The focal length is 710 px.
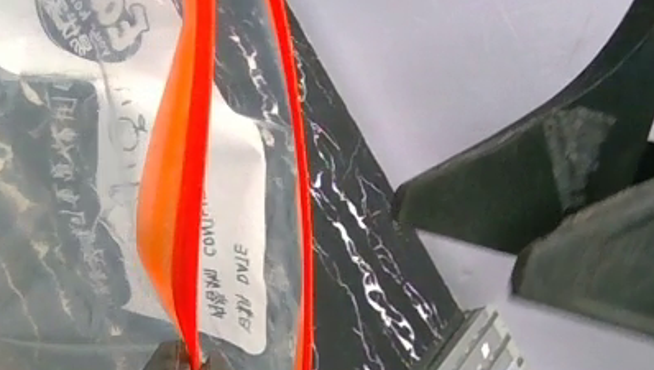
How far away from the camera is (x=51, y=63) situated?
46.7 cm

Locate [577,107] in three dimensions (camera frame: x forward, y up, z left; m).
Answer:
(0.246, 0.024, -0.078)

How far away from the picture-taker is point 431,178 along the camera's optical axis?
0.775 ft

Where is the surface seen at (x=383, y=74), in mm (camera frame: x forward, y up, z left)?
(756, 109, -53)

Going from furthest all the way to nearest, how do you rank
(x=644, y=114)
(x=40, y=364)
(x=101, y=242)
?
(x=101, y=242)
(x=40, y=364)
(x=644, y=114)

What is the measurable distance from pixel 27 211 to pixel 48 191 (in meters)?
0.022

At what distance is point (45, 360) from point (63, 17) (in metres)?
0.247

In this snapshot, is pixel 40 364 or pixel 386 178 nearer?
pixel 40 364

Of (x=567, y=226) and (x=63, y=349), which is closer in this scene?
(x=567, y=226)

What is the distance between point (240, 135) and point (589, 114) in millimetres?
366

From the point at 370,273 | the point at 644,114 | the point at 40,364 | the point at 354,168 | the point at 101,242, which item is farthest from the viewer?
the point at 354,168

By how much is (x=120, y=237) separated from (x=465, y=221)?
277mm

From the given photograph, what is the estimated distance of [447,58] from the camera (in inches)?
28.47

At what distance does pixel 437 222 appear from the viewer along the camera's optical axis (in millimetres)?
239

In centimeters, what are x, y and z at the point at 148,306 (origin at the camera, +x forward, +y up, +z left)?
(44.6, -7.8, 11.5)

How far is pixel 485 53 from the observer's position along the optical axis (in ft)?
2.319

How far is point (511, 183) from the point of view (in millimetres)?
244

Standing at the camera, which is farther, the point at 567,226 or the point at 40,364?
the point at 40,364

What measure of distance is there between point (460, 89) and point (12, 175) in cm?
45.4

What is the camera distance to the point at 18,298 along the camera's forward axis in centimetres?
37.7

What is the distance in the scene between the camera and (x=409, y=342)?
657mm

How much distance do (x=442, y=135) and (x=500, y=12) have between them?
0.125m

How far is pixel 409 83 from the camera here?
0.745 m
